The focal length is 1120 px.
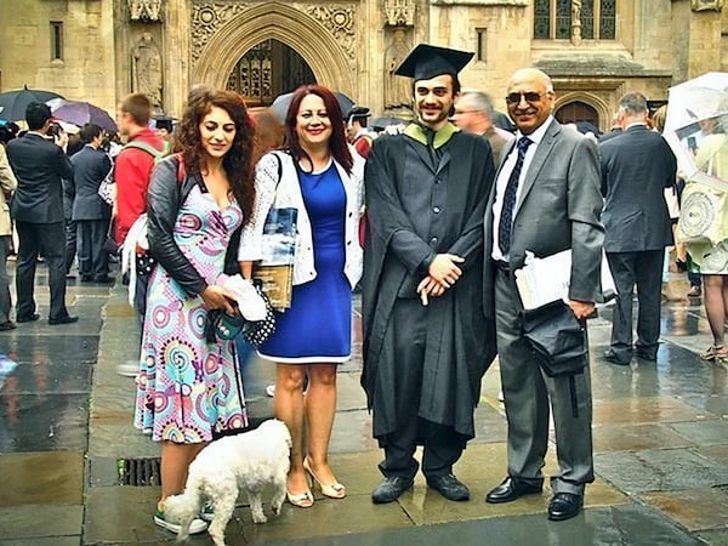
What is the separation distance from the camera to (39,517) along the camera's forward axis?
5103 millimetres

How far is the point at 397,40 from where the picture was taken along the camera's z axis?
860 inches

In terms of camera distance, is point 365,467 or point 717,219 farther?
point 717,219

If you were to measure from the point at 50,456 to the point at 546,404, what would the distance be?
8.92 ft

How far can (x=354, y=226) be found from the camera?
203 inches

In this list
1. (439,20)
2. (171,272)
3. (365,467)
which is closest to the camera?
(171,272)

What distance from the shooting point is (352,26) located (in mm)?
22081

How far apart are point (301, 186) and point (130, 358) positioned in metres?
4.11

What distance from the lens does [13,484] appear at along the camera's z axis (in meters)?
5.61

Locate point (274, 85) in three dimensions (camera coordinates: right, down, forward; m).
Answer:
(-1.91, -4.01, 24.06)

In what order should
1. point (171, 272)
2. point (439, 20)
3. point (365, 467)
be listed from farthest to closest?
point (439, 20)
point (365, 467)
point (171, 272)

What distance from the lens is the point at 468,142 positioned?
5175 millimetres

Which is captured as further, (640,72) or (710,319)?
(640,72)

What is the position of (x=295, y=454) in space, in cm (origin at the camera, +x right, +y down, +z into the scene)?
(-32, 84, 522)

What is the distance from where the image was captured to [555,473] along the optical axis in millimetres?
5695

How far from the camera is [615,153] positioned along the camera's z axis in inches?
337

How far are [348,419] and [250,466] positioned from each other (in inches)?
86.6

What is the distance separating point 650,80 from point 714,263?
15.5 metres

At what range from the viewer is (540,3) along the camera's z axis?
23208mm

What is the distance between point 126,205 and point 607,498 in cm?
370

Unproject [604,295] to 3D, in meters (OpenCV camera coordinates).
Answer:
(1.08, 0.10, 5.00)

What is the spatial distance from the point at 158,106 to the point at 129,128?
14285mm

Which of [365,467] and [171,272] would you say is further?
[365,467]
